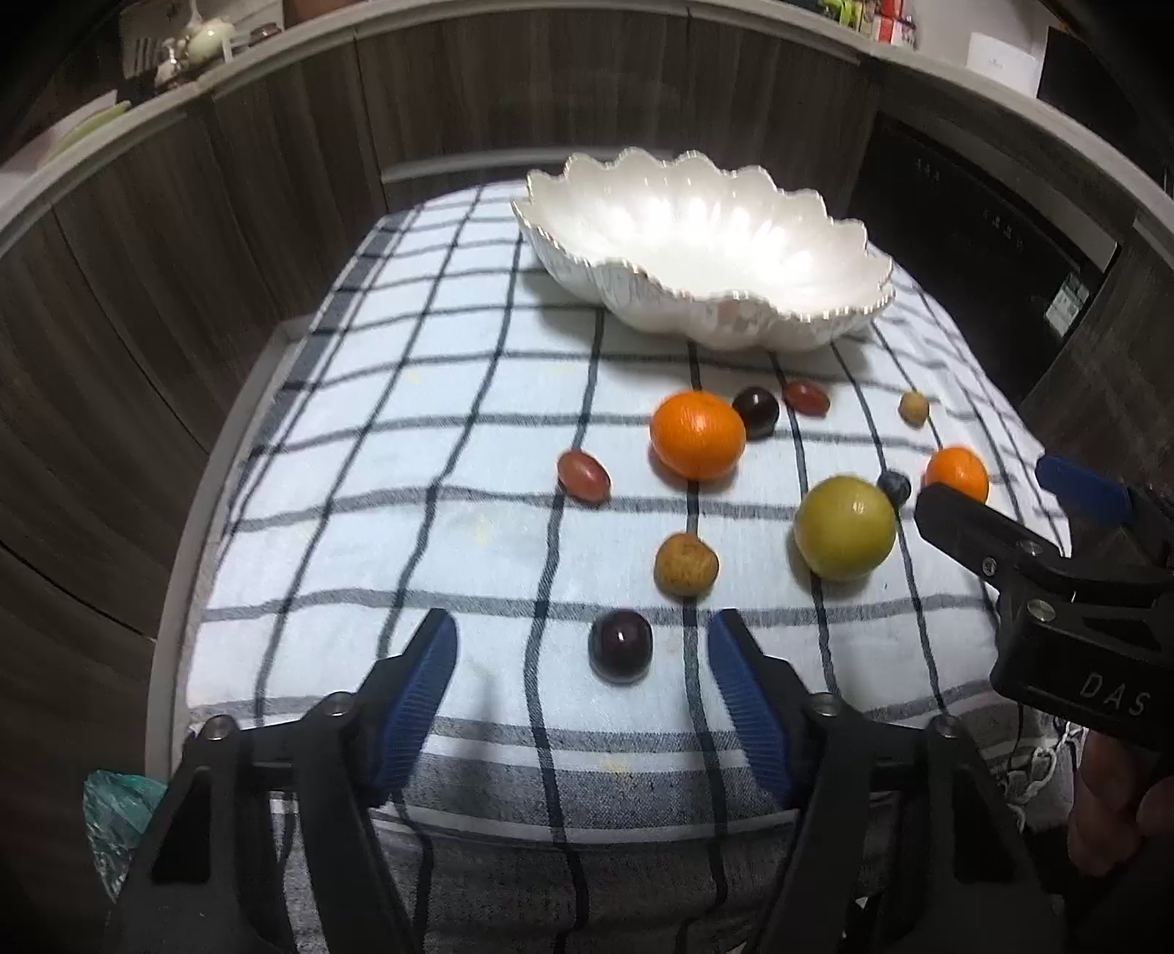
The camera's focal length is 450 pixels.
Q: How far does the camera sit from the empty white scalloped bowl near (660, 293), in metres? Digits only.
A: 0.207
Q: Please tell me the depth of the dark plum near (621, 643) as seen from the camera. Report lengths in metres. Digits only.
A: 0.153
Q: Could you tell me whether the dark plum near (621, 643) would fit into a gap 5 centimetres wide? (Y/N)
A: Y.
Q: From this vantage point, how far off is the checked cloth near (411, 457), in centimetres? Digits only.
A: 22.0
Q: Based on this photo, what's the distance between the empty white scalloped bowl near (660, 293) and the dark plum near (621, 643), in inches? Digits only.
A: 6.5
